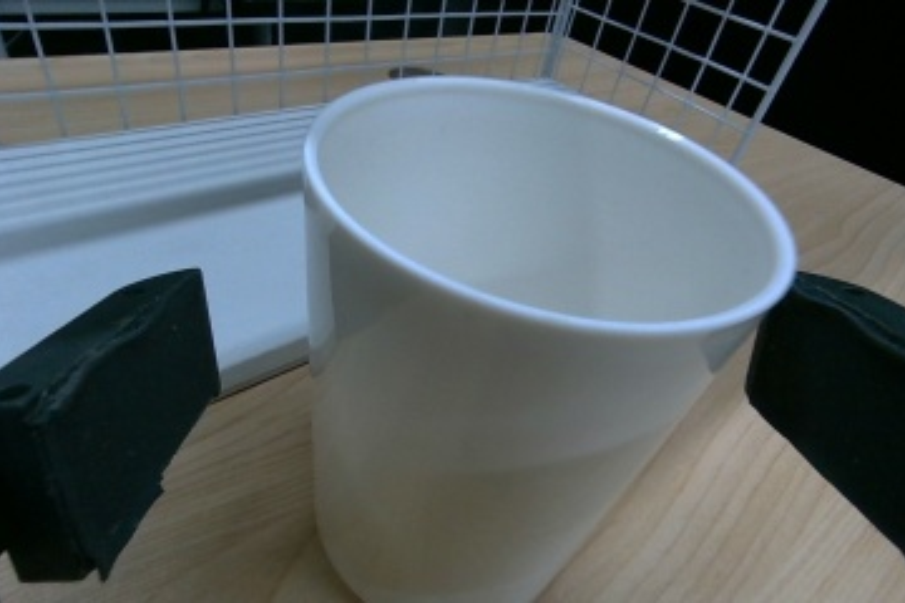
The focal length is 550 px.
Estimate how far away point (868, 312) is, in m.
0.068
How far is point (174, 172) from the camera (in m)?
0.224
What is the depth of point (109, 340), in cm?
6.4
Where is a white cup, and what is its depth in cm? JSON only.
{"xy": [551, 257], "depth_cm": 12.6}
